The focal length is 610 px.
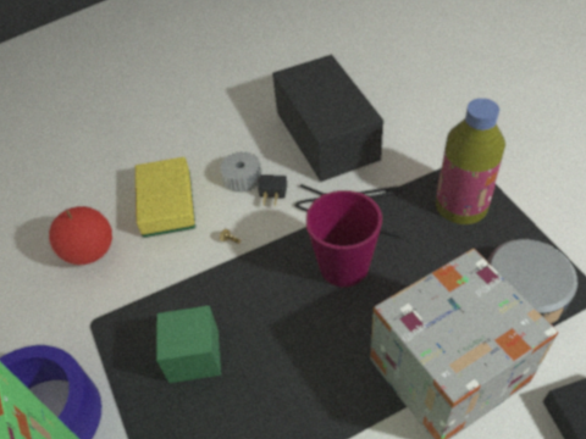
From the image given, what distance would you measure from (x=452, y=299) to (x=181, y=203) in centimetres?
32.1

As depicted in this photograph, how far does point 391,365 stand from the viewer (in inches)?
20.34

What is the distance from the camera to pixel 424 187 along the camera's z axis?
0.69m

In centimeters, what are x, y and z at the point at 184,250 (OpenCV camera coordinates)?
(-11.7, 3.4, 66.2)

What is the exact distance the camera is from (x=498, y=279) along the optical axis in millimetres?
496

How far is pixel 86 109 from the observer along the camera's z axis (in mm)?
826

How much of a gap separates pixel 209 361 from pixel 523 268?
308 millimetres

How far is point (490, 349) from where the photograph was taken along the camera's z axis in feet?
1.50

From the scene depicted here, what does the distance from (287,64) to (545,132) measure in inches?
14.04

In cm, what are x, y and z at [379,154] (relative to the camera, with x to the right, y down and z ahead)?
(10.2, -7.7, 71.6)

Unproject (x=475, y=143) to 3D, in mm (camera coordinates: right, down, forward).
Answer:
(175, -73, 578)

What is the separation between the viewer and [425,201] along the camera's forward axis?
681mm

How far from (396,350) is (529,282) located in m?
0.16

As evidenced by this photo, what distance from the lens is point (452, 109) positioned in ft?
2.55

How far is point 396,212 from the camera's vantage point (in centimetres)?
67.4

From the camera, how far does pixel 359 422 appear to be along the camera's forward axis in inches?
20.67

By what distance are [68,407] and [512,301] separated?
374mm
